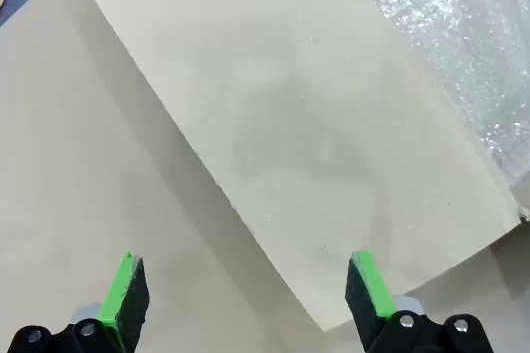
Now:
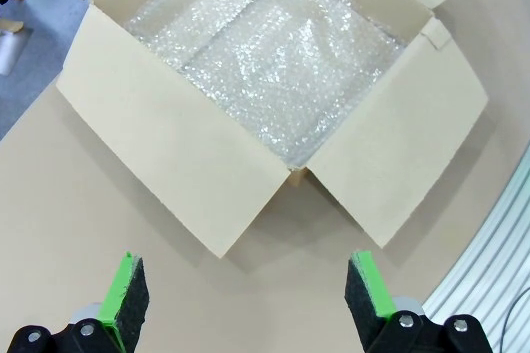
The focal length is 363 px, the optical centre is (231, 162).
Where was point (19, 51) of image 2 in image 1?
out of view
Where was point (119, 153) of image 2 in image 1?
[168, 91]
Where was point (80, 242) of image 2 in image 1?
[73, 228]
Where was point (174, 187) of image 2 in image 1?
[272, 182]
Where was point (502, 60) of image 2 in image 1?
out of view
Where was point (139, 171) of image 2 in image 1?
[203, 134]
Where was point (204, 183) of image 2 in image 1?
[343, 192]
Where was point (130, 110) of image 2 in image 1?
[207, 13]
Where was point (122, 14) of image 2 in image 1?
out of view
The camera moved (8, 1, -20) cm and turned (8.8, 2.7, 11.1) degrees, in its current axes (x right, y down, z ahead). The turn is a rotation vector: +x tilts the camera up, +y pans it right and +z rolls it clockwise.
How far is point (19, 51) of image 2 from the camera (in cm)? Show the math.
In image 1: out of view, so can't triangulate
Depth by eye ≈ 170.0 cm
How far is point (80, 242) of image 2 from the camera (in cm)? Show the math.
In image 1: (73, 228)
Lens distortion: too large to triangulate
Depth by eye ≈ 44.9 cm
